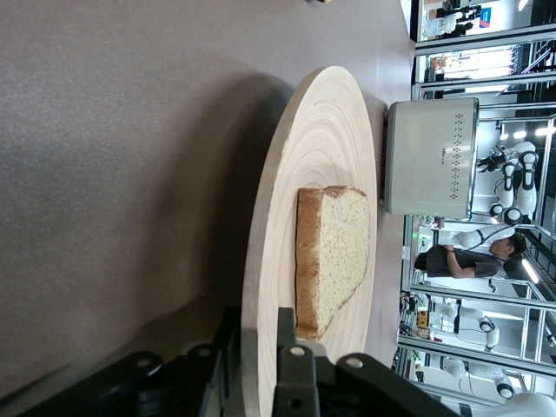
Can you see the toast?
yes
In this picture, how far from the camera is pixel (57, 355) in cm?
10.8
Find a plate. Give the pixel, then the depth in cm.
(299, 166), 22.3 centimeters
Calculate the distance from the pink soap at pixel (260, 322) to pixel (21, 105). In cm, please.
not in the image
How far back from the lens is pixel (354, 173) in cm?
32.6
